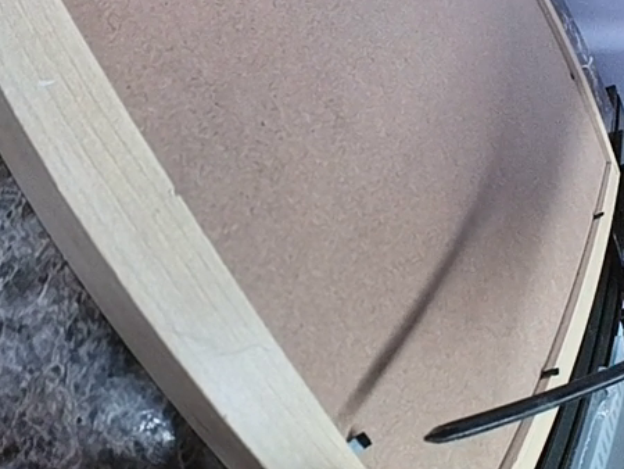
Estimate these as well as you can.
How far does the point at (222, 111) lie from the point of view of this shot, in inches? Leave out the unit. 4
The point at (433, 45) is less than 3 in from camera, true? No
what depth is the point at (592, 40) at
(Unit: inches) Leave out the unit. 19
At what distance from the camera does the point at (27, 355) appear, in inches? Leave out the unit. 3
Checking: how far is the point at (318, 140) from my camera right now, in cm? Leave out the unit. 12
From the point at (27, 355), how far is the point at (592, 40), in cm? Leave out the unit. 63
